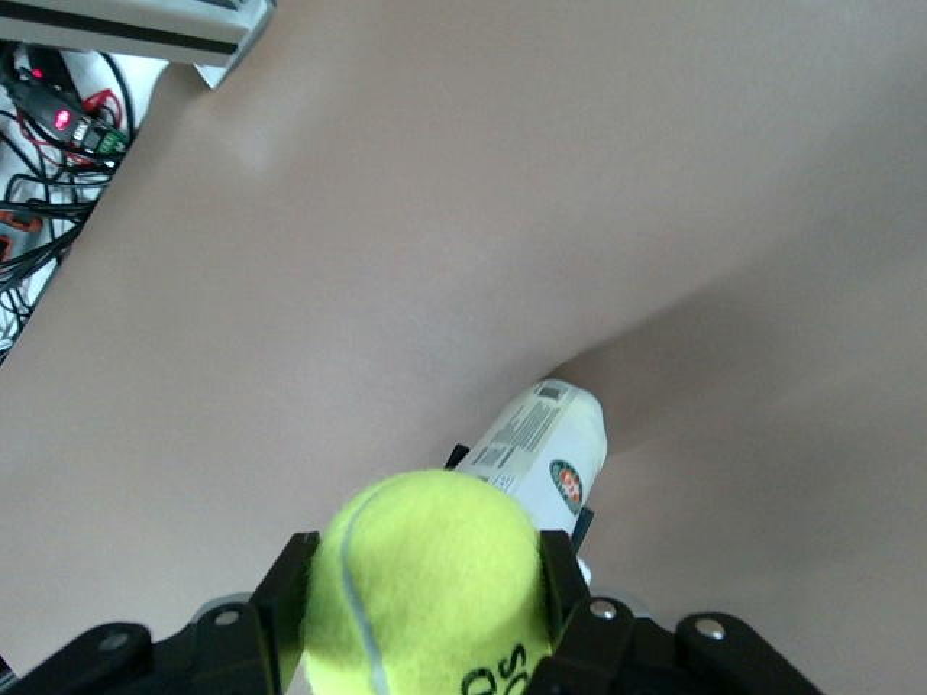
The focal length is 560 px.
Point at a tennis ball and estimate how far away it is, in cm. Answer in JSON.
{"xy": [426, 601], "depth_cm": 11.5}
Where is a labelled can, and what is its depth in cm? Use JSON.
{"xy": [542, 452], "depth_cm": 24.9}
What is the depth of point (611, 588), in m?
0.40
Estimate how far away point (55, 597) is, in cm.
71.1
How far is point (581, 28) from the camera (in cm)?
30.7
